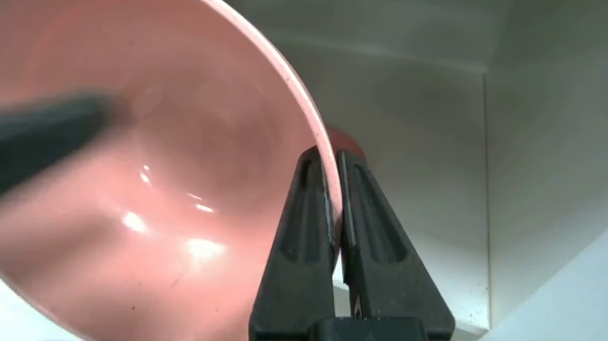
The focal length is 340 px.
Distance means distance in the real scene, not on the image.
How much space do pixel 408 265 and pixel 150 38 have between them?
123 millimetres

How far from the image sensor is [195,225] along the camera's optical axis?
0.546ft

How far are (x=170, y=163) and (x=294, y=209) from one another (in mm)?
99

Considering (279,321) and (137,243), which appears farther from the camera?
(137,243)

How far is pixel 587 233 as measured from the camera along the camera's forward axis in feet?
0.61

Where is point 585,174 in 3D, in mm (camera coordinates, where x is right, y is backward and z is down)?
(176, -205, 2)

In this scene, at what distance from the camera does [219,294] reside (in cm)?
14.8

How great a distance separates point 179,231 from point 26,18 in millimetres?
104

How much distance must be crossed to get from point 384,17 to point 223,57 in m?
0.56

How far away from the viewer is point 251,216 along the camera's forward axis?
0.15 metres

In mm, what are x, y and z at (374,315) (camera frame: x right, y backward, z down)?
(14, -67, 29)

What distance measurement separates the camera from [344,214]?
9.1 cm

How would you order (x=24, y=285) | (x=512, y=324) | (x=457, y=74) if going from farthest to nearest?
1. (x=457, y=74)
2. (x=512, y=324)
3. (x=24, y=285)

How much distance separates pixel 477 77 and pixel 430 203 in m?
0.32

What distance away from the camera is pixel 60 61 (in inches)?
5.18

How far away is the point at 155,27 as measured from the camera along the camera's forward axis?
0.406ft

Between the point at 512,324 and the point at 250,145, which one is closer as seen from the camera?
the point at 250,145

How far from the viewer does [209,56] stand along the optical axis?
0.13 meters

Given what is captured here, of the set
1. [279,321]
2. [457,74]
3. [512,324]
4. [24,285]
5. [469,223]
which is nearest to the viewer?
[279,321]

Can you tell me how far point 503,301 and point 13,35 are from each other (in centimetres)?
35.8

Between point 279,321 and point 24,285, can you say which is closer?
point 279,321

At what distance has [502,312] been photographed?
0.28m

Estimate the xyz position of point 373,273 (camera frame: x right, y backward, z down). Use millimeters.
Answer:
(16, -76, 23)
